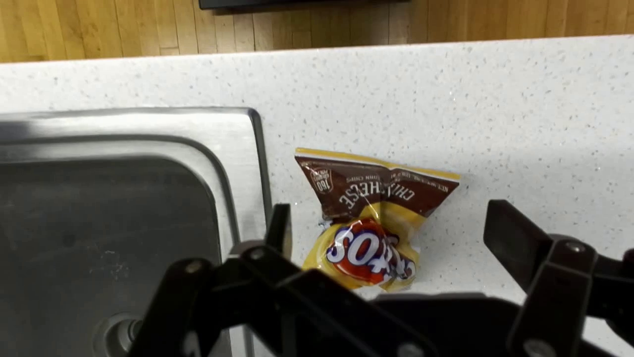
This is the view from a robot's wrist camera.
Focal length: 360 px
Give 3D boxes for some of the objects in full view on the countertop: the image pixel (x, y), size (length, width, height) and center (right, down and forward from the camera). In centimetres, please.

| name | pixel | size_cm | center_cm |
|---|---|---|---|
| brown yellow chip bag | [375, 208] | [11.8, 9.2, 5.8] | [3.8, 3.0, 28.3] |

